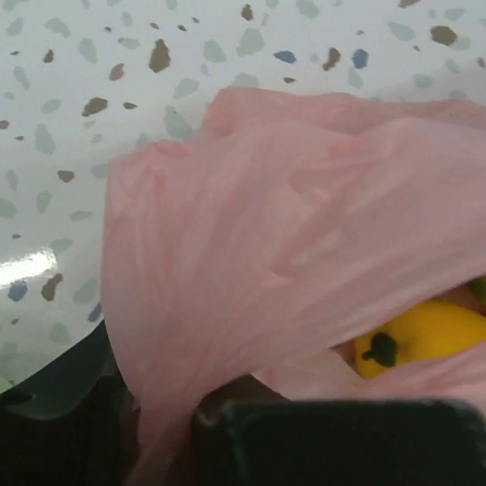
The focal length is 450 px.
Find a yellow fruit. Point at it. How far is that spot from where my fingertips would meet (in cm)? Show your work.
Where the fingertips would meet: at (155, 306), depth ≈ 14.8 cm
Yellow fruit: at (438, 328), depth ≈ 25.1 cm
Ahead = object depth - fingertip depth = 25.1 - 14.8 = 10.3 cm
Right of the fingertips ≈ 15.4 cm
Down from the fingertips ≈ 3.0 cm
Total distance = sqrt(ahead^2 + right^2 + down^2) = sqrt(10.3^2 + 15.4^2 + 3.0^2) = 18.8 cm
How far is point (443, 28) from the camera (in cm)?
33.9
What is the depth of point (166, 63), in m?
0.316
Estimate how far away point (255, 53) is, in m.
0.323
